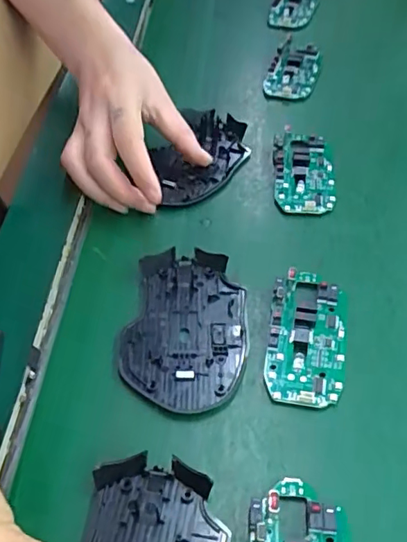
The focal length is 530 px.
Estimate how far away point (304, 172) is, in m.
0.409
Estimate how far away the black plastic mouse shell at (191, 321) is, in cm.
32.2
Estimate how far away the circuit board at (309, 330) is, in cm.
31.7
